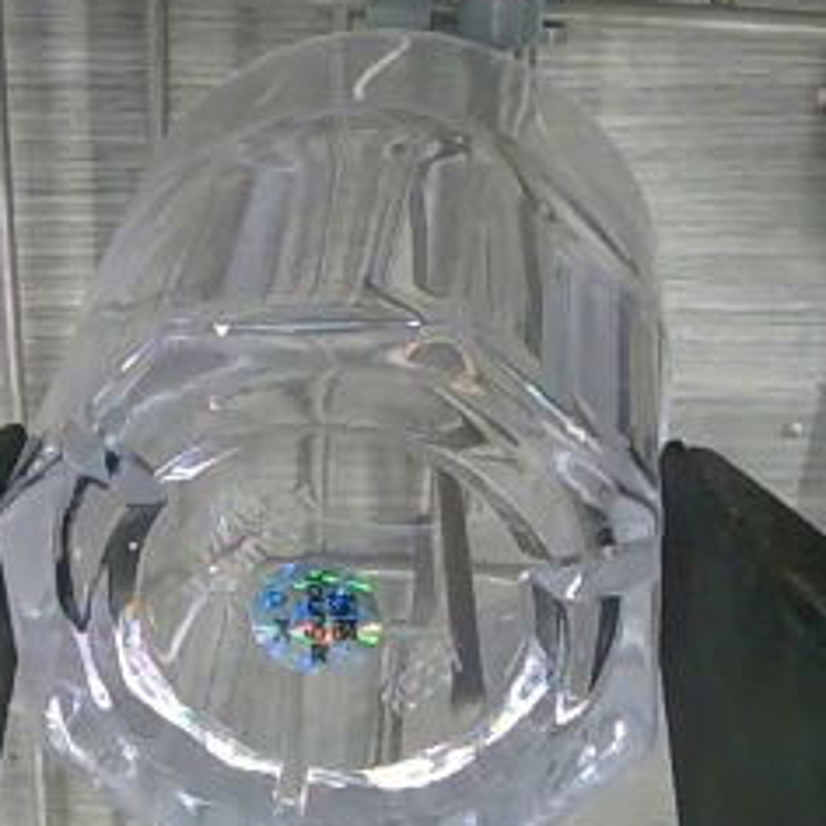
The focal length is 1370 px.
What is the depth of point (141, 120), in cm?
25.3
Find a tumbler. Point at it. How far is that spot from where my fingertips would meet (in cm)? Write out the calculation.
Where the fingertips would meet: at (330, 472), depth ≈ 14.9 cm
Tumbler: at (351, 488), depth ≈ 13.3 cm
Forward = object depth − fingertip depth = 13.3 − 14.9 = -1.6 cm
Right of the fingertips ≈ 0.2 cm
Down from the fingertips ≈ 0.0 cm
Straight-line distance = √(forward² + right² + down²) = √((-1.6)² + 0.2² + 0.0²) = 1.6 cm
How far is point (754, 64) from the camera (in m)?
0.245
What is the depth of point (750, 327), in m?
0.269
